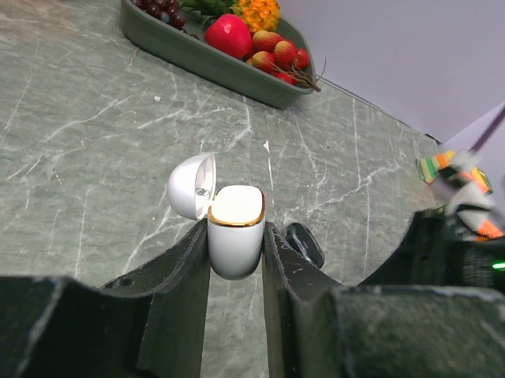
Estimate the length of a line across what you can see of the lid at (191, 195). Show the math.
True span ≈ 2.7 cm
Opposite edges: (191, 157), (191, 219)
Span in pixels = 219 − 157 = 62 px
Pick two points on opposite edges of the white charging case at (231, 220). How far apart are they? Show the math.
True span ≈ 5.3 cm
Opposite edges: (189, 158), (258, 261)
Span in pixels = √((258 − 189)² + (261 − 158)²) = 124 px
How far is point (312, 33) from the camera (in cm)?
68.7
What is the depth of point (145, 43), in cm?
45.5
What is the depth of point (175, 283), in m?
0.08
